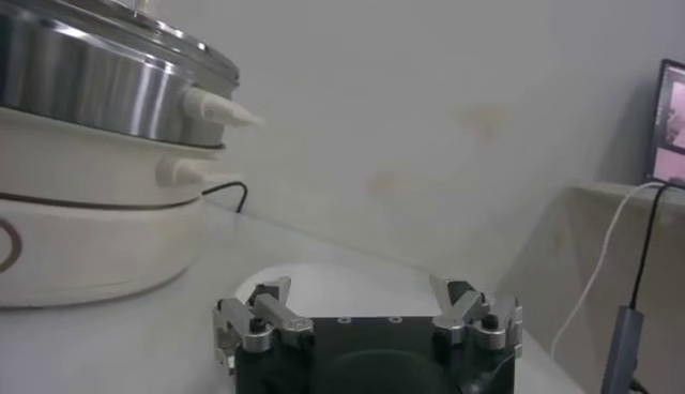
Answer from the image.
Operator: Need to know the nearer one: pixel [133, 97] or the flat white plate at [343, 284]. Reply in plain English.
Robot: Looking at pixel [133, 97] and the flat white plate at [343, 284], what sits nearer the lens is pixel [133, 97].
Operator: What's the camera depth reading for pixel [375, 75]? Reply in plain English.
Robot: In camera coordinates, pixel [375, 75] has a depth of 689 mm.
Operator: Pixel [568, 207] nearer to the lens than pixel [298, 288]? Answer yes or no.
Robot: no
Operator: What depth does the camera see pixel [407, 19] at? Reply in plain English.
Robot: Relative to the camera, pixel [407, 19] sits at a depth of 677 mm.
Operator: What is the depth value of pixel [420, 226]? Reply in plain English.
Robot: Measured from the camera, pixel [420, 226] is 729 mm away.
